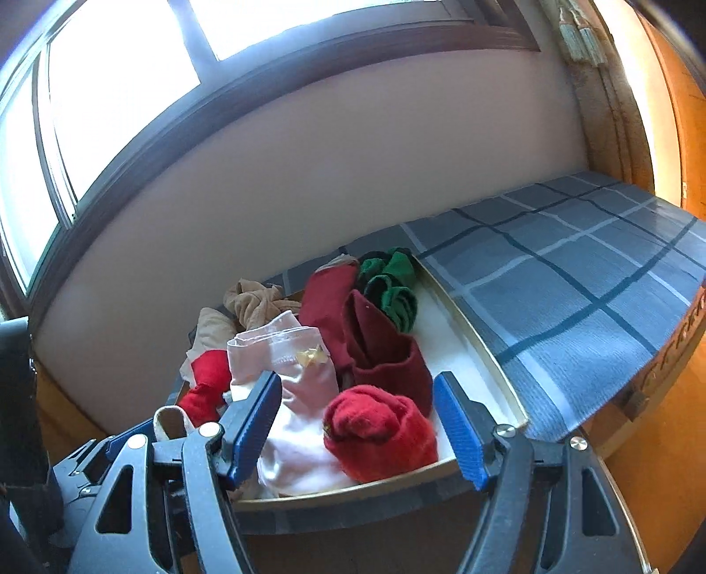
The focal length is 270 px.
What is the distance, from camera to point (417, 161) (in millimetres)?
372

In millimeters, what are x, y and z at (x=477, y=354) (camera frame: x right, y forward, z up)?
(86, 175, -37)

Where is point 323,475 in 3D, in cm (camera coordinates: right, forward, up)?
(-1.8, 13.0, -9.7)

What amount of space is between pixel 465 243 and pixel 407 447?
26.7 centimetres

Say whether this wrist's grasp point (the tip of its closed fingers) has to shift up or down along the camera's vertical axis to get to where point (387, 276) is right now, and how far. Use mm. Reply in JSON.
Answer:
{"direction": "up", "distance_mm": 58}

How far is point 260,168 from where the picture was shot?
0.348 meters

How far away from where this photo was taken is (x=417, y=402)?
0.148 m

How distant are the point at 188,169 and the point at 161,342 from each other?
1.204ft

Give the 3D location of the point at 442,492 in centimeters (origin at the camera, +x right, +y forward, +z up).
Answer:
(4.9, 11.9, -10.7)

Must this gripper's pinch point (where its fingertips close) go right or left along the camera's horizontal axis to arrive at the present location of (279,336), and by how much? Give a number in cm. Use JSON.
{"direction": "left", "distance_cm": 5.2}

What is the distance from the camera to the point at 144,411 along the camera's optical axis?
0.585 metres

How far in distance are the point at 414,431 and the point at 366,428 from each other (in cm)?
2.4

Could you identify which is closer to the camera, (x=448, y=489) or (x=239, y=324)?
(x=448, y=489)

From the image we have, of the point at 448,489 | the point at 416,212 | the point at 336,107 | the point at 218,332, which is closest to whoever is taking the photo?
the point at 448,489

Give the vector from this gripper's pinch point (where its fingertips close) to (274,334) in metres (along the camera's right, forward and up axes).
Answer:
(-0.056, 0.048, 0.015)

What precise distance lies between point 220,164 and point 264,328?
30.5 cm

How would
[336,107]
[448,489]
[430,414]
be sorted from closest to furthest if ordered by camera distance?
[448,489], [430,414], [336,107]

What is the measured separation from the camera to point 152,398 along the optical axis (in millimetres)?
558

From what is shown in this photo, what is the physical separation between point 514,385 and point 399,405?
9.1 centimetres

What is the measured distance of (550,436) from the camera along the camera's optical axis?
4.52 inches

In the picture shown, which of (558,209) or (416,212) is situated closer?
(558,209)

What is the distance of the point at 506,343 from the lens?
181 millimetres

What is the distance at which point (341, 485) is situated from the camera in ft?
0.420

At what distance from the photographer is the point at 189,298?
0.435m

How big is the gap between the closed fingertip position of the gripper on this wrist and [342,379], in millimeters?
52

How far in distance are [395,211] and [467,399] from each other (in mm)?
372

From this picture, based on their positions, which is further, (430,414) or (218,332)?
(218,332)
